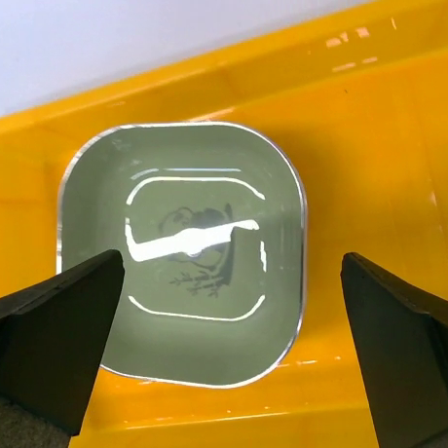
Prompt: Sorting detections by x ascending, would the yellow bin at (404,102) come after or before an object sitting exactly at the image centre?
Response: after

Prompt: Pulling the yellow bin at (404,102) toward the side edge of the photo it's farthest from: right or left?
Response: left

